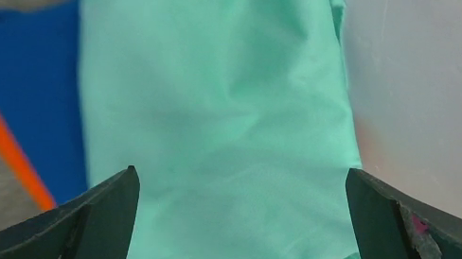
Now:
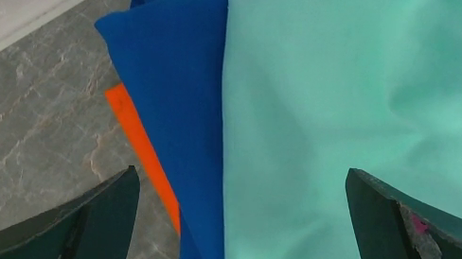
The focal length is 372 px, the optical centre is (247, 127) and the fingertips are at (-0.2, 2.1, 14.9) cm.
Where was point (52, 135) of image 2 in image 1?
out of view
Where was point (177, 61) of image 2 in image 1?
[37, 72]
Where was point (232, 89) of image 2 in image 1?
[88, 91]
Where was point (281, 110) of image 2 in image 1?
[135, 105]
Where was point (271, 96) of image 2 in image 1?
[124, 94]
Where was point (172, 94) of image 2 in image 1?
[35, 101]
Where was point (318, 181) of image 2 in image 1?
[172, 160]
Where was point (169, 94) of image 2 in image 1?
[32, 102]
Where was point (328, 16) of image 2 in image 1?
[167, 25]
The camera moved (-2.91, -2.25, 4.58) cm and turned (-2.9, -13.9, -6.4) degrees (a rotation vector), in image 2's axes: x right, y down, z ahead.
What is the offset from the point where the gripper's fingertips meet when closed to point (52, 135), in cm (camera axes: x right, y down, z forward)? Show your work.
In image 1: out of view, so can't triangulate
Estimated depth ≈ 26.3 cm
Right of the camera = (x - centre x) × depth / focal length = (52 - 247) × 26.3 / 372 = -13.8 cm
Down from the camera = (y - centre y) × depth / focal length = (135 - 127) × 26.3 / 372 = 0.6 cm
From the fingertips = (right, down, depth) - fingertips = (-13.8, 0.6, 26.3) - (-0.2, 2.1, 14.9) = (-13.6, -1.5, 11.4) cm
Is that point where the fingertips would close? no
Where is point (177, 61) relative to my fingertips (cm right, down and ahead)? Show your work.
In image 1: (37, 72)
Lens distortion: small, but there's too little parallax to triangulate reliably
Estimated depth ≈ 21.4 cm
Right of the camera = (x - centre x) × depth / focal length = (177 - 247) × 21.4 / 372 = -4.0 cm
Down from the camera = (y - centre y) × depth / focal length = (61 - 127) × 21.4 / 372 = -3.8 cm
From the fingertips = (right, down, depth) - fingertips = (-4.0, -3.8, 21.4) - (-0.2, 2.1, 14.9) = (-3.8, -5.9, 6.5) cm
Is that point where the fingertips would close? no
